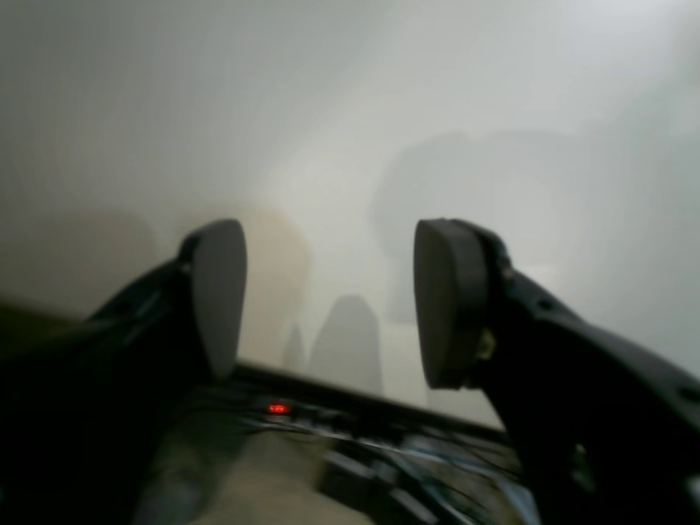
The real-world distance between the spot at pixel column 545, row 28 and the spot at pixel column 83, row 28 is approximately 22.2cm.
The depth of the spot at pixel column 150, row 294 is 7.9cm.
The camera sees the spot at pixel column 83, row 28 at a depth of 19.8cm.
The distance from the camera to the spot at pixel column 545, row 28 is 17.1cm.
